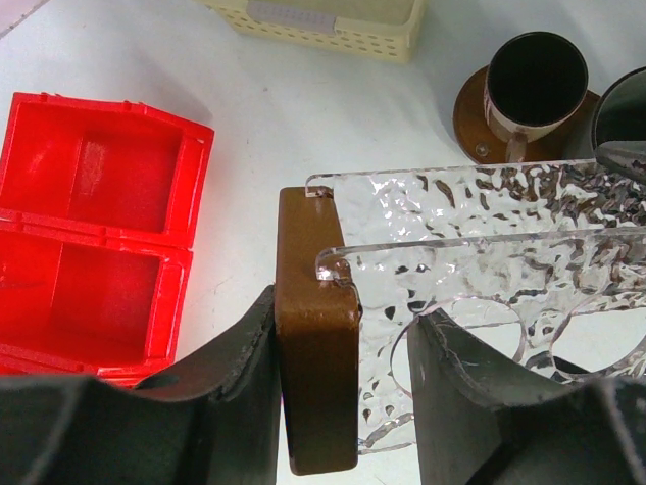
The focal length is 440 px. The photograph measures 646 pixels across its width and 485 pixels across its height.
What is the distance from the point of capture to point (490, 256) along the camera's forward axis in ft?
0.363

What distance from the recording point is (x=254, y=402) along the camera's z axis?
7.9 centimetres

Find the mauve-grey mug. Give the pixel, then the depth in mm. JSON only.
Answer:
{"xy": [536, 84], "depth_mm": 323}

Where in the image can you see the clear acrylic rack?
(537, 233)

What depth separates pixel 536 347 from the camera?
0.415ft

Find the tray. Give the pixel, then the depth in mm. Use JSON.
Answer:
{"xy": [471, 124], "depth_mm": 381}

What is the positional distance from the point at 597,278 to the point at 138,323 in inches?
17.98

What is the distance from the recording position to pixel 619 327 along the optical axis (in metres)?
0.364

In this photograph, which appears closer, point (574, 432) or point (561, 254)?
point (574, 432)

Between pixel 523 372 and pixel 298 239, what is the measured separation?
0.071m

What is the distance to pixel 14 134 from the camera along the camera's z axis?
43.8 cm

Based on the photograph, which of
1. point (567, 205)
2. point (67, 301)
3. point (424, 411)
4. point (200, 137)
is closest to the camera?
point (424, 411)

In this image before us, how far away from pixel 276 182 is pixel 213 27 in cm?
18.7

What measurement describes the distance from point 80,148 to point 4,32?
0.615 feet

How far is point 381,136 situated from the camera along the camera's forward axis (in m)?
0.430

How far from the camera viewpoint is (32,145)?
45.5 centimetres

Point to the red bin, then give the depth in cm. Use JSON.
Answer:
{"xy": [88, 233], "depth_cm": 40.8}

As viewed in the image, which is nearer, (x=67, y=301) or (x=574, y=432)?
(x=574, y=432)

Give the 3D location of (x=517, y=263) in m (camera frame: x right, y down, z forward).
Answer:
(0.052, 0.006, 0.112)

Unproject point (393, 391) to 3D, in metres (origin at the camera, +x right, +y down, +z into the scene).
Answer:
(0.021, 0.044, 0.128)

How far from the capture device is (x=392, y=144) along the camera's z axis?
1.399 ft
